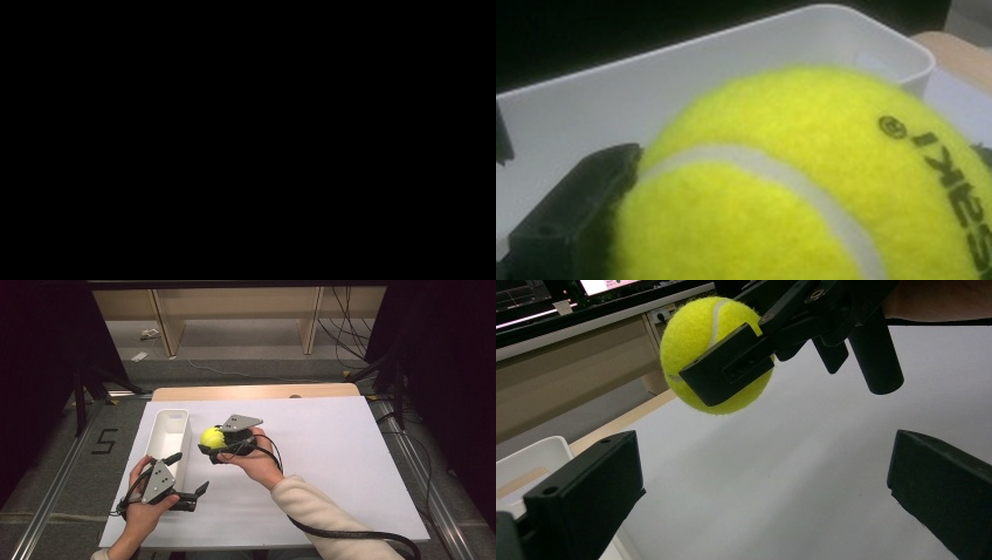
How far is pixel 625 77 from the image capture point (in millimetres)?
263

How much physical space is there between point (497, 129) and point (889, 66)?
216mm

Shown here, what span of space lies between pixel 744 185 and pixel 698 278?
0.011 metres

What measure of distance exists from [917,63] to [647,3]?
795 mm

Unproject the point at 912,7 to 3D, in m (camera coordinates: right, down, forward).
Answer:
(0.446, -0.350, 1.278)

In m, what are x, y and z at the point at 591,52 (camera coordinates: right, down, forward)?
(-0.301, -0.173, 0.973)

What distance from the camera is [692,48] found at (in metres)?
0.275

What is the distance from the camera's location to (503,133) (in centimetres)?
12.7

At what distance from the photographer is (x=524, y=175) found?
25.7 centimetres

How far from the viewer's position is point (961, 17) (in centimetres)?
202.6

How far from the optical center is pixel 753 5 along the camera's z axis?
1.081 metres

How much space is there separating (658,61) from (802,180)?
22.9cm

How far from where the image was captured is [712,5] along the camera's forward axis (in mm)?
1037

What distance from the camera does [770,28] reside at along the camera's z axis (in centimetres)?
29.5

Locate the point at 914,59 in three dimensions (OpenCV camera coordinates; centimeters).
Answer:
(9.3, -4.4, 26.2)

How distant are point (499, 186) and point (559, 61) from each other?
75.9 cm

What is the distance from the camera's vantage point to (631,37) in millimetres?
995

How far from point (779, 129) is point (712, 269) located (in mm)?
17
